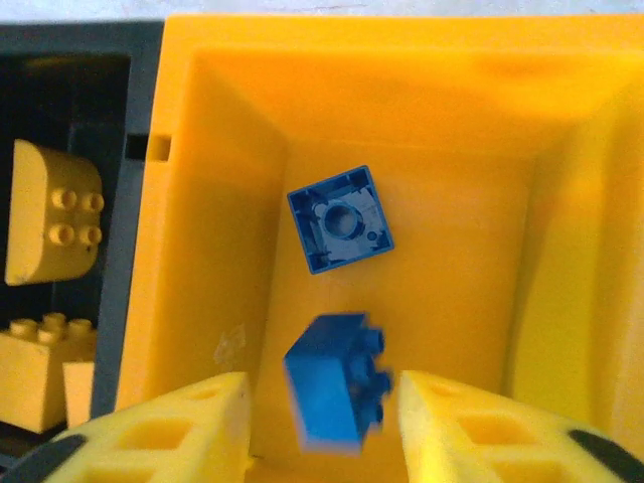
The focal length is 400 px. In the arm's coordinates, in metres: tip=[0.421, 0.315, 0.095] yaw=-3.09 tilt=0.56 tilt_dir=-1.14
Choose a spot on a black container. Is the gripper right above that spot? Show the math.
Black container: pixel (70, 60)
Where the gripper would land: (341, 367)
Gap right in the picture ≈ -0.076 m
Gap up in the picture ≈ 0.092 m
Picture right, in the arm's axes = (cos(yaw), sin(yaw)) = (cos(-3.09), sin(-3.09)) = (-0.999, -0.052)
Picture up, in the arm's axes = (-sin(yaw), cos(yaw)) = (0.052, -0.999)
Move = gap right × picture right + gap up × picture up = -0.076 × (-0.999, -0.052) + 0.092 × (0.052, -0.999) = (0.081, -0.088) m
New position = tip + move = (0.421, 0.315) + (0.081, -0.088) = (0.502, 0.227) m
Length of the move = √(0.081² + (-0.088)²) = 0.120 m
Lined up (within 0.02 m)? 0.120 ≥ 0.02, so no
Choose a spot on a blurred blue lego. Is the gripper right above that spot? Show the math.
Blurred blue lego: pixel (337, 393)
Where the gripper would land: (341, 367)
Gap right in the picture ≈ -0.001 m
Gap up in the picture ≈ -0.008 m
Picture right, in the arm's axes = (cos(yaw), sin(yaw)) = (cos(-3.09), sin(-3.09)) = (-0.999, -0.052)
Picture up, in the arm's axes = (-sin(yaw), cos(yaw)) = (0.052, -0.999)
Move = gap right × picture right + gap up × picture up = -0.001 × (-0.999, -0.052) + (-0.008) × (0.052, -0.999) = (0.001, 0.008) m
New position = tip + move = (0.421, 0.315) + (0.001, 0.008) = (0.422, 0.323) m
Length of the move = √(0.001² + 0.008²) = 0.008 m
Lined up (within 0.02 m)? 0.008 < 0.02, so yes
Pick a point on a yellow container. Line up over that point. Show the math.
Yellow container: pixel (212, 201)
Where the gripper would land: (341, 367)
Gap right in the picture ≈ -0.036 m
Gap up in the picture ≈ 0.049 m
Picture right, in the arm's axes = (cos(yaw), sin(yaw)) = (cos(-3.09), sin(-3.09)) = (-0.999, -0.052)
Picture up, in the arm's axes = (-sin(yaw), cos(yaw)) = (0.052, -0.999)
Move = gap right × picture right + gap up × picture up = -0.036 × (-0.999, -0.052) + 0.049 × (0.052, -0.999) = (0.039, -0.047) m
New position = tip + move = (0.421, 0.315) + (0.039, -0.047) = (0.460, 0.268) m
Length of the move = √(0.039² + (-0.047)²) = 0.061 m
Lined up before the move (within 0.02 m)? 0.061 ≥ 0.02, so no
